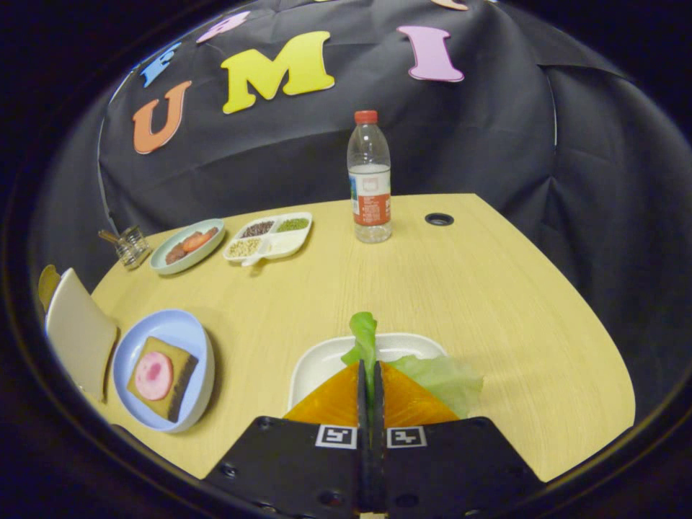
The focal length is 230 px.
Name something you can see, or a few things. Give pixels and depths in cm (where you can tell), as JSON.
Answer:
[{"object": "leafy greens", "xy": [445, 378]}, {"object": "white toaster", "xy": [78, 336]}, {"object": "water bottle", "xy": [368, 176]}, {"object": "small glass jar", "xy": [131, 246]}, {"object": "blue plate", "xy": [194, 339], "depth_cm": 22.2}, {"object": "wooden table", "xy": [502, 302], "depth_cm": 21.7}]

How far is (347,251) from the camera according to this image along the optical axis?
374mm

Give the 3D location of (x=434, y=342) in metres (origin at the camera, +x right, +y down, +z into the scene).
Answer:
(0.075, 0.083, 0.180)

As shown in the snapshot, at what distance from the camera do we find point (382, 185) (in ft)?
1.06

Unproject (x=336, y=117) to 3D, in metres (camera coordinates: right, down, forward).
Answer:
(-0.046, -0.464, 0.542)

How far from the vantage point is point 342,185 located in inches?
26.68

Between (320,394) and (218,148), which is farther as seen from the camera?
(218,148)

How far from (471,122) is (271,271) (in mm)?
703

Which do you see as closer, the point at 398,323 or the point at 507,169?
the point at 398,323

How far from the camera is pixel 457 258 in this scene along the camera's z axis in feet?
1.01

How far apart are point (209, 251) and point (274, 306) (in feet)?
0.86

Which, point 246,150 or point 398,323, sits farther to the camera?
point 246,150

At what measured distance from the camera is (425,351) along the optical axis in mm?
182

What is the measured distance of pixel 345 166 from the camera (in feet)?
2.09

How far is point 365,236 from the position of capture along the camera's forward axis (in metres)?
0.38

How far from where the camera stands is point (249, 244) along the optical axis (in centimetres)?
42.3

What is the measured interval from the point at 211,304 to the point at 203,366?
157 mm

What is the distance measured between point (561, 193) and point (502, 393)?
76.1 cm
